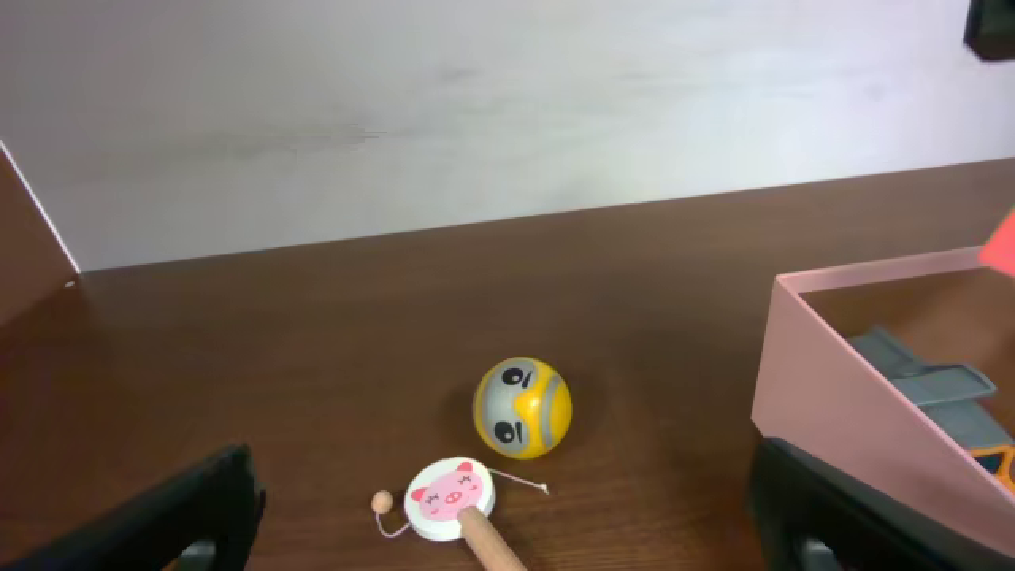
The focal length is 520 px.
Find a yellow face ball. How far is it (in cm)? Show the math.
Position in the image: (524, 395)
Opposite edges: (486, 444), (557, 373)
Apparent size = √((557 - 486)² + (444 - 373)²) = 100 px
Real size ≈ 5.6 cm
Depth = focal length × real size / apparent size = 520 × 5.6 / 100 = 29.1 cm
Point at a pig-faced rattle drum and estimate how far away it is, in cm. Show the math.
Position in the image: (449, 497)
Opposite edges: (446, 540), (472, 459)
Apparent size = √((472 - 446)² + (540 - 459)²) = 85 px
Real size ≈ 4.7 cm
Depth = focal length × real size / apparent size = 520 × 4.7 / 85 = 28.8 cm
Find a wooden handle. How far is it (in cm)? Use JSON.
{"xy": [481, 540], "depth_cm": 25.6}
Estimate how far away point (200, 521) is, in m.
0.077
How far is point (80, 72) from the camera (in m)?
0.550
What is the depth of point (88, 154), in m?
0.593
